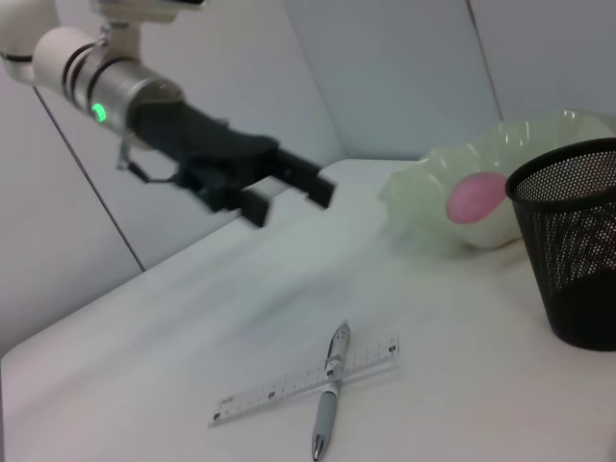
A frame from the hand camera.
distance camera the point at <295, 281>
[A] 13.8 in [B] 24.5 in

B

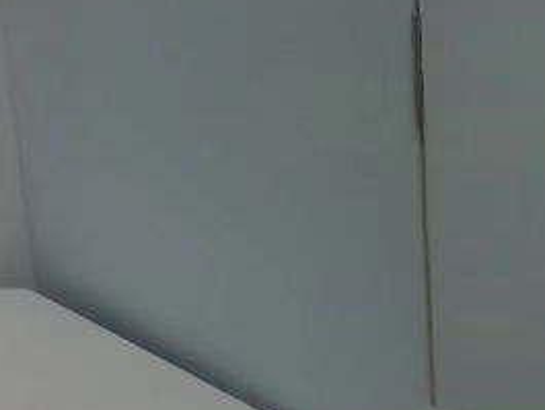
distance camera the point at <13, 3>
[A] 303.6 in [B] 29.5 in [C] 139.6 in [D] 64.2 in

B

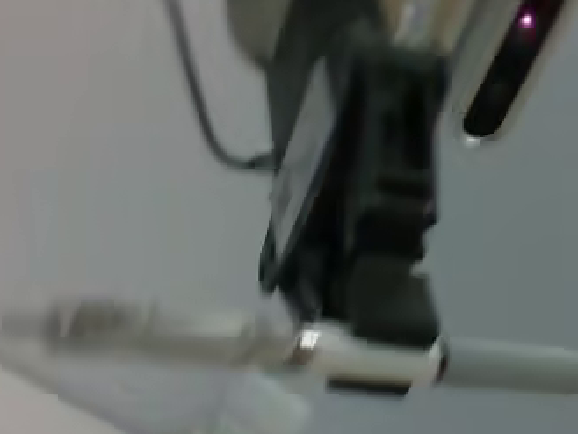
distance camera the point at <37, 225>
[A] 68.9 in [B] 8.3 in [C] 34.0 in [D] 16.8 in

C

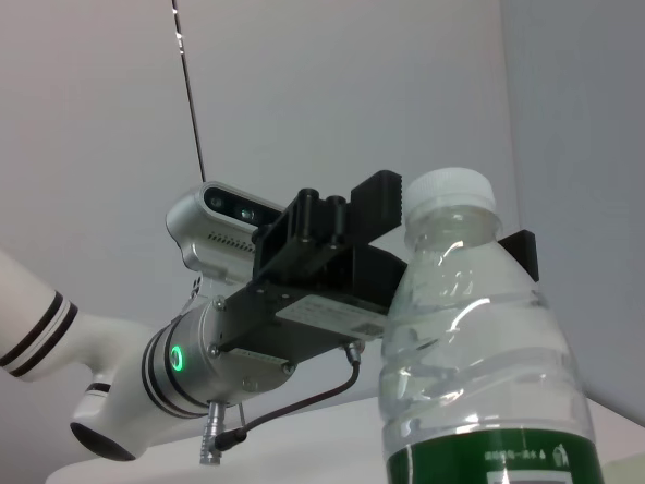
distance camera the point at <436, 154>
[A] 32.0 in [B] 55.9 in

A

